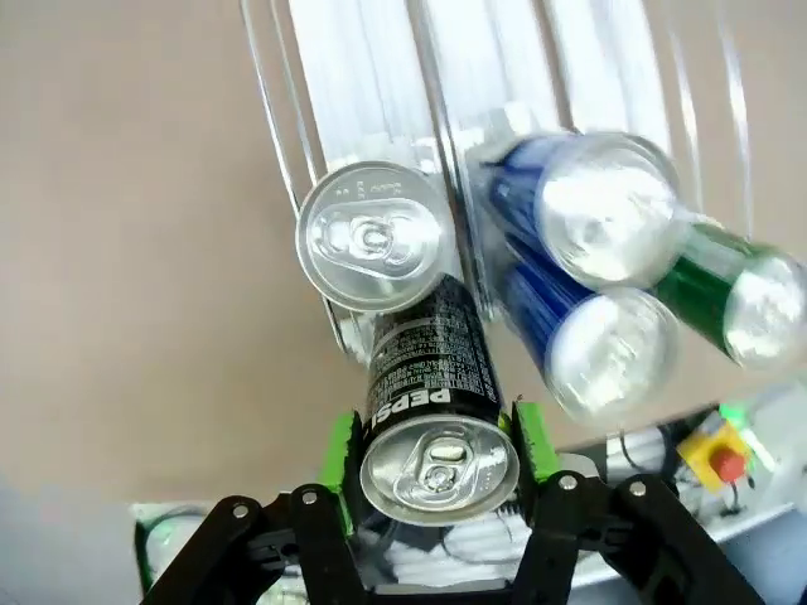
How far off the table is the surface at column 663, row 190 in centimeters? Its height is 13.6 centimeters.
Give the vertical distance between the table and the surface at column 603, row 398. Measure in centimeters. Its height is 13.7 centimeters.
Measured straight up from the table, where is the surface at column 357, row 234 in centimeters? It's 12.1 centimeters up.
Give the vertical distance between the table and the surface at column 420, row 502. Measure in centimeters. It's 17.0 centimeters up.
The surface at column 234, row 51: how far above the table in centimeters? Its height is 0.0 centimeters.
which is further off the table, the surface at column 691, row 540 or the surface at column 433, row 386 The surface at column 691, row 540 is higher.
